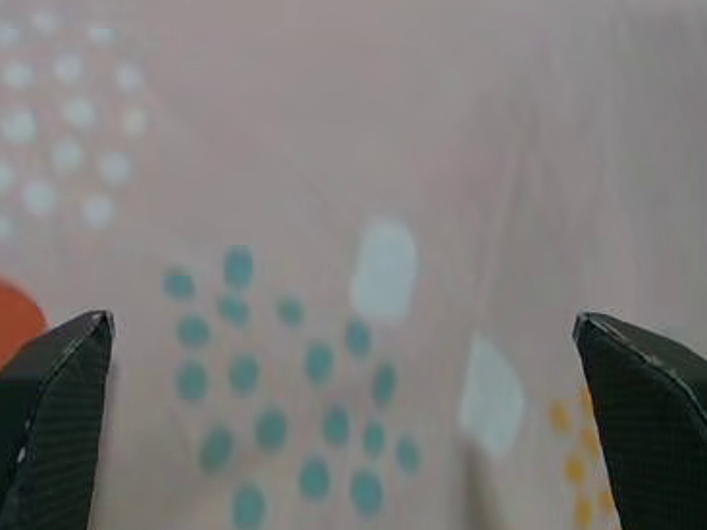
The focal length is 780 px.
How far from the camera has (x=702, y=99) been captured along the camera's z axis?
0.329m

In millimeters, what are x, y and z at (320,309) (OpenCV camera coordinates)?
(-7, 9, 164)

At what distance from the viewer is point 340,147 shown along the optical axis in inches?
7.55

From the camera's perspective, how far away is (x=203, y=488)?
138 mm

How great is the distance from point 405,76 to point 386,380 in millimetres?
95

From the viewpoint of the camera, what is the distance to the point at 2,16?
0.165 meters

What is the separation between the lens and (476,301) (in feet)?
0.632

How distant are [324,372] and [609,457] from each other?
6.4cm

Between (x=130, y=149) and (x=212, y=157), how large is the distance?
0.019 meters

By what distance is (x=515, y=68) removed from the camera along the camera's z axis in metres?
0.246

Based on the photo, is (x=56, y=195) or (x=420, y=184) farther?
(x=420, y=184)

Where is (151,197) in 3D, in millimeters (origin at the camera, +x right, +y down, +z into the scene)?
(-41, -14, 155)

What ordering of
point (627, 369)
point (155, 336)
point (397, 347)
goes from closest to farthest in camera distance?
point (627, 369) → point (155, 336) → point (397, 347)

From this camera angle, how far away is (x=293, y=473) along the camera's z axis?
14.8 centimetres

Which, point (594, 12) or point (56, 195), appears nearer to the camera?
point (56, 195)

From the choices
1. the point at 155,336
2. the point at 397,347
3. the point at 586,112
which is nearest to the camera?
the point at 155,336

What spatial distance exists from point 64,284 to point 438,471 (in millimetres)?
86

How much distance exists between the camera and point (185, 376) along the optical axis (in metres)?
0.143

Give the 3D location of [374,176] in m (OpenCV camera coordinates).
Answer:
(0.005, -0.022, 0.192)

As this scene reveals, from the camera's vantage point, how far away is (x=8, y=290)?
132 mm

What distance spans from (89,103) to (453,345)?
9.7cm

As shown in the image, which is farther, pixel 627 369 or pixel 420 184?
pixel 420 184

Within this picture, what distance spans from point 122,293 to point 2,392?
0.059 meters
